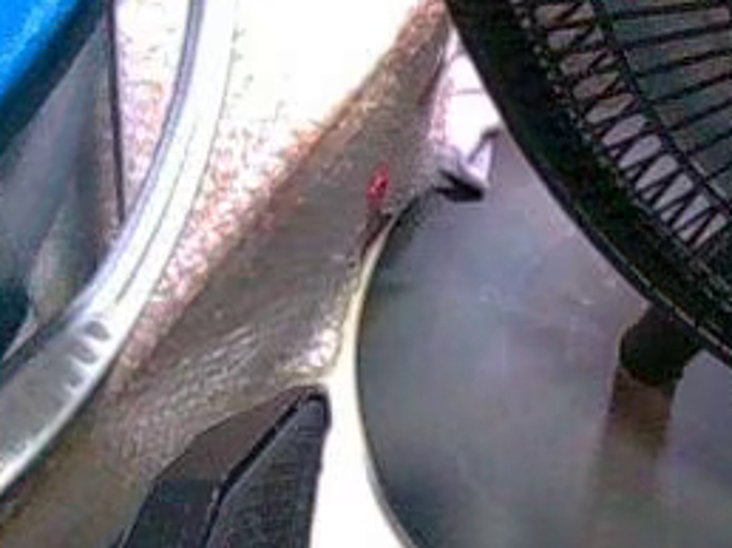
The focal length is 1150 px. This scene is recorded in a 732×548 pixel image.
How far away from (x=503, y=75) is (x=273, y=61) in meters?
0.178

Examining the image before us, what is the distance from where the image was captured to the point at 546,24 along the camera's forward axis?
295 mm

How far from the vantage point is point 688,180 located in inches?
11.98

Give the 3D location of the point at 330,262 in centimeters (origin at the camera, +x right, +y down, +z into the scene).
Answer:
(-1.6, -0.5, 61.0)

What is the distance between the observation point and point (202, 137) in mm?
282

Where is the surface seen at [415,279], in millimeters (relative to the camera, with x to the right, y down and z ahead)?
(31, 4, 684)

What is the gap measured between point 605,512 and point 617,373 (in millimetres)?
82

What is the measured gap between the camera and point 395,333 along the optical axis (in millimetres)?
674

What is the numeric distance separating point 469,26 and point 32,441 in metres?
0.144

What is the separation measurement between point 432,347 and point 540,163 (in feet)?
1.205

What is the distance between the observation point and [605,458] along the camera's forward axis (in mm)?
657

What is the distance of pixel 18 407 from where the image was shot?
252mm

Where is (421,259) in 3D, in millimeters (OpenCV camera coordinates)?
(35, -8, 687)

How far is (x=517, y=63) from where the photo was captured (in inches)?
12.04

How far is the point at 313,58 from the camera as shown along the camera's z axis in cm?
47.0

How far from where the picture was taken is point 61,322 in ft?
0.847
